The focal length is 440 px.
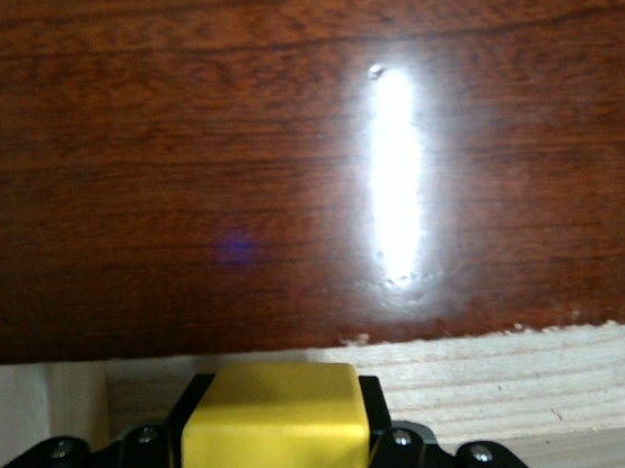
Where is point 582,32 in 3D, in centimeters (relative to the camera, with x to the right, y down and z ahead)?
(7.1, -5.3, 11.4)

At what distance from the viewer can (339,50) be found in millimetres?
107

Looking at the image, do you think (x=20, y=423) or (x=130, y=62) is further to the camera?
(x=20, y=423)

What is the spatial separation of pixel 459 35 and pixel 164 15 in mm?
72

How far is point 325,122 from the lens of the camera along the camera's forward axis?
0.352ft

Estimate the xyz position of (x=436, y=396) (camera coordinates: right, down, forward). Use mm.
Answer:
(59, 78, 206)

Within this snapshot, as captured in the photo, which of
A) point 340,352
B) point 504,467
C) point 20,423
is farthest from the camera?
point 340,352

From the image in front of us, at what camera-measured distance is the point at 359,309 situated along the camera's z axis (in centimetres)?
10.9

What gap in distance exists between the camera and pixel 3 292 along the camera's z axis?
0.329ft

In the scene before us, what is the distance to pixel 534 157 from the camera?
0.114 meters

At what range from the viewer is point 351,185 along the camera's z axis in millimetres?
108

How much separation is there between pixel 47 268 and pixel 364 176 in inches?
3.07

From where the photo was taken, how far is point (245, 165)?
10.5 cm

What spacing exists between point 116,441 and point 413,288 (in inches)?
3.63

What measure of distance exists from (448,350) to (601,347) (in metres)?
0.083

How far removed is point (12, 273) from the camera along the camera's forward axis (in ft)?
0.329

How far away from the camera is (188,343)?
4.13 inches

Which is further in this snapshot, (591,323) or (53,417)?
(53,417)

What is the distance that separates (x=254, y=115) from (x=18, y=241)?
0.062 m

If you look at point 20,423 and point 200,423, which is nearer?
point 200,423

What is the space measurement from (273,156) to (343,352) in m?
0.121

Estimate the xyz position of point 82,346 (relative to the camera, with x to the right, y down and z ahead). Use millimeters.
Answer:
(-54, 27, 102)

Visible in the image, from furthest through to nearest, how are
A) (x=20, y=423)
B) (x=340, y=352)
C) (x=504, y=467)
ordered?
(x=340, y=352)
(x=20, y=423)
(x=504, y=467)
